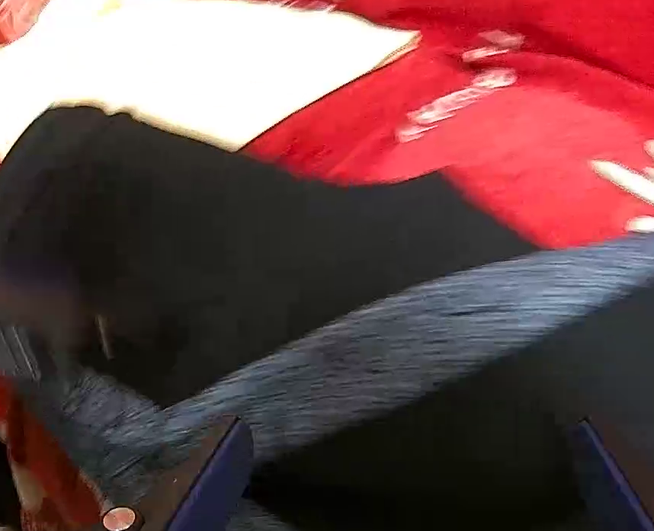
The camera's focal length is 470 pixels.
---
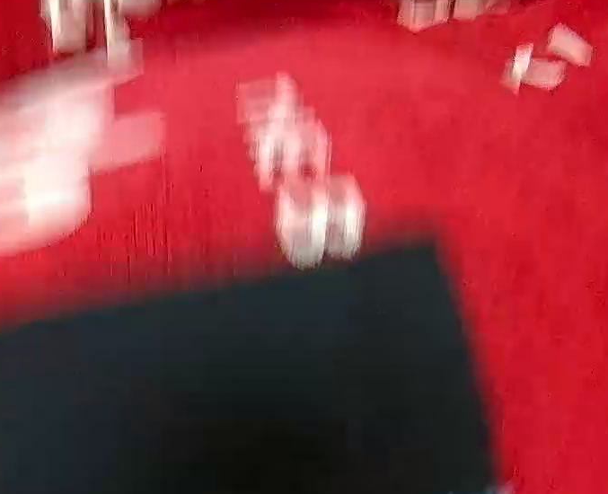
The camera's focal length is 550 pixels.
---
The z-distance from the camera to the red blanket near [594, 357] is 19.1 cm.
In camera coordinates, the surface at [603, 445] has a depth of 16.6 cm.
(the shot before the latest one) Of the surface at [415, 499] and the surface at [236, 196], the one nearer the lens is the surface at [415, 499].
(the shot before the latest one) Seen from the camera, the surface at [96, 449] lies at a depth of 17.9 cm.
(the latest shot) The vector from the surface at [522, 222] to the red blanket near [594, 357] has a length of 7.3 cm.
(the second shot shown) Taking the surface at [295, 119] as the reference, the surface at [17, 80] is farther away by 12.4 cm.
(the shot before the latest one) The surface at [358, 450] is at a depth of 14.9 cm.
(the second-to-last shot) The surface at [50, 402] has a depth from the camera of 19.5 cm.
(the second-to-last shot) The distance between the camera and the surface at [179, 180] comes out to 26.0 cm.
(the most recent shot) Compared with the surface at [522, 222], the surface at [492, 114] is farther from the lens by 9.5 cm.
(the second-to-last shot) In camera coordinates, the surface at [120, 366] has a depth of 19.5 cm.
